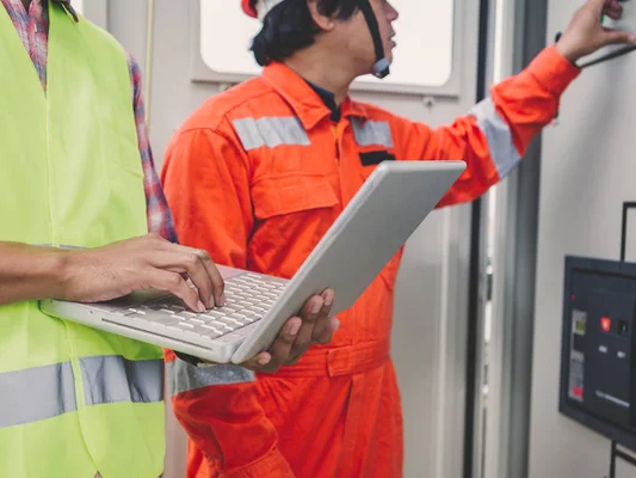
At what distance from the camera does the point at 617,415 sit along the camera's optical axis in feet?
4.16

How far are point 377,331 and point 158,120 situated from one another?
33.0 inches

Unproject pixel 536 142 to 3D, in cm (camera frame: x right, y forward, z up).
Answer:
(63, 169, 28)

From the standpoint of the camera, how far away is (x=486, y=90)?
1.83 meters

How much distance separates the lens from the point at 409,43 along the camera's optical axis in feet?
6.00

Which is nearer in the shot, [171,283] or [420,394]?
[171,283]

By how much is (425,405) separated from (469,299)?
1.21 ft

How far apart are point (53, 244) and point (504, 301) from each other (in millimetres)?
1342

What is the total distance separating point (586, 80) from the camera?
4.64 feet

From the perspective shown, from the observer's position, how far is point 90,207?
2.52 feet

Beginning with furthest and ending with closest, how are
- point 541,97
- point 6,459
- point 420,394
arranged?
point 420,394
point 541,97
point 6,459

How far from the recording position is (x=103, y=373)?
75 cm

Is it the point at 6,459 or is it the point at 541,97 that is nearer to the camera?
the point at 6,459

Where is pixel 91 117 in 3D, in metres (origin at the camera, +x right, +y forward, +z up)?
(-0.31, 0.80, 0.17)

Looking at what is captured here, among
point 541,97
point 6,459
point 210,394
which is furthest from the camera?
point 541,97

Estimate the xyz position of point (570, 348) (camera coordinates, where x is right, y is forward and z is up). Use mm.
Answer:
(620, 1429, -267)

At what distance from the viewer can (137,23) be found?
1575 mm

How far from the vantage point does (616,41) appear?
1.28 m

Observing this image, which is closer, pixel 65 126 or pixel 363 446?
pixel 65 126

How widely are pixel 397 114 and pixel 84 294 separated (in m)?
1.32

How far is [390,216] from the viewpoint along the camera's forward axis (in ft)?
2.73

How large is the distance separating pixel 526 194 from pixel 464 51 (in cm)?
50

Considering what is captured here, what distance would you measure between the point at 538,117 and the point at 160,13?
1.04 meters
